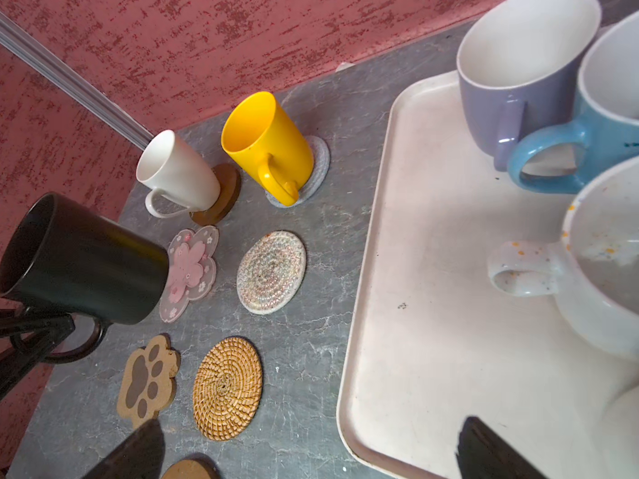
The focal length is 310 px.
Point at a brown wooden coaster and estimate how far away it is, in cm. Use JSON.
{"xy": [222, 193], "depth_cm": 49.7}
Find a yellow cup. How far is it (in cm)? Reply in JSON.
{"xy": [267, 141], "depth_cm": 33.5}
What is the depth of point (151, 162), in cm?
46.2
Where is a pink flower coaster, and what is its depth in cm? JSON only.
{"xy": [189, 269], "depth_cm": 48.4}
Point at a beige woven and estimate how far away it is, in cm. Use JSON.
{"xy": [271, 272], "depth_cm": 38.4}
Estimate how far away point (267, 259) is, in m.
0.40
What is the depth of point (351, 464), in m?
0.26
